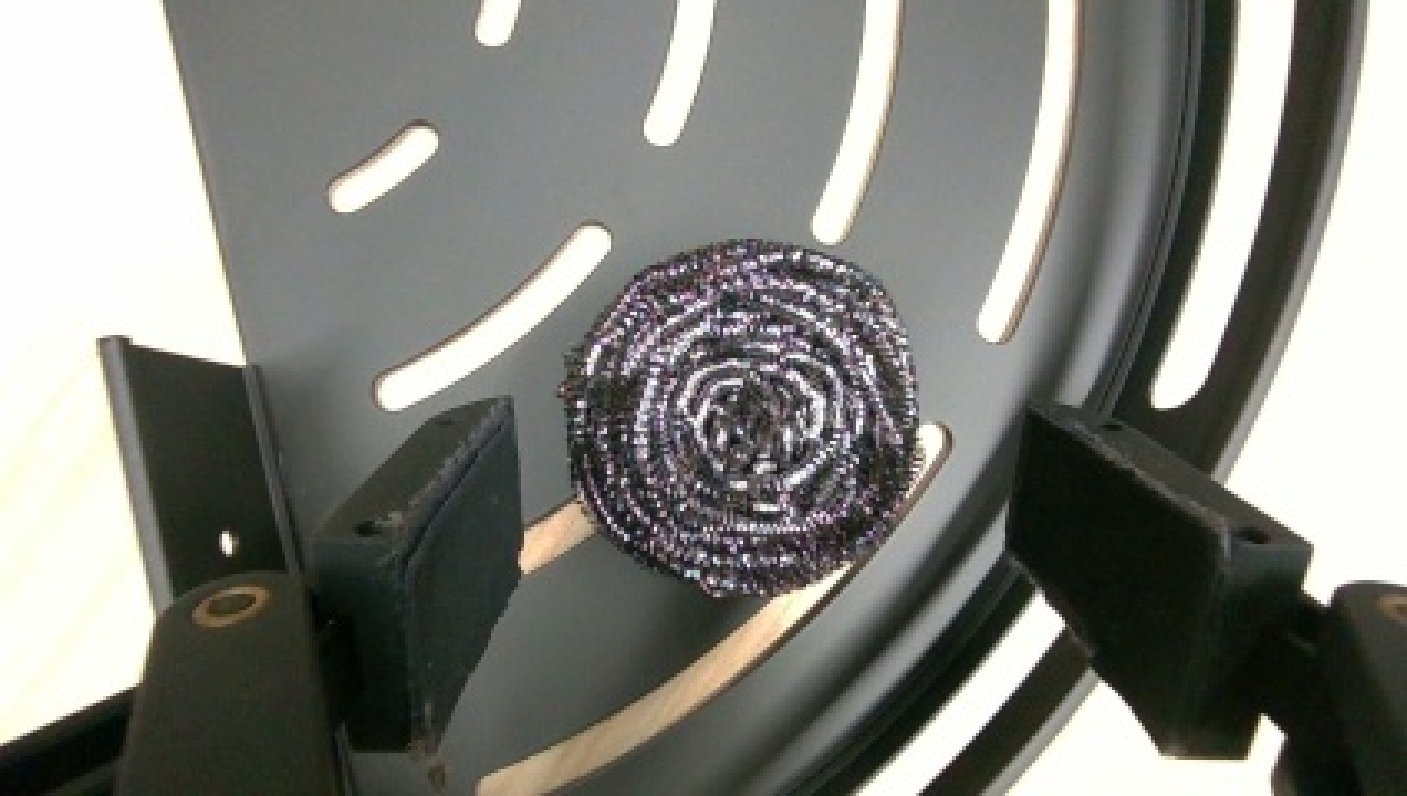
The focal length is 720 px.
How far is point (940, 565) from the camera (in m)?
0.15
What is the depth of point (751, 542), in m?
0.11
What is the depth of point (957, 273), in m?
0.15
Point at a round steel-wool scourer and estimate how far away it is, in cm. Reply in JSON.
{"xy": [741, 389], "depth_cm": 10.7}
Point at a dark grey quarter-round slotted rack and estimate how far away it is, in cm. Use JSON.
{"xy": [310, 74], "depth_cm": 14.7}
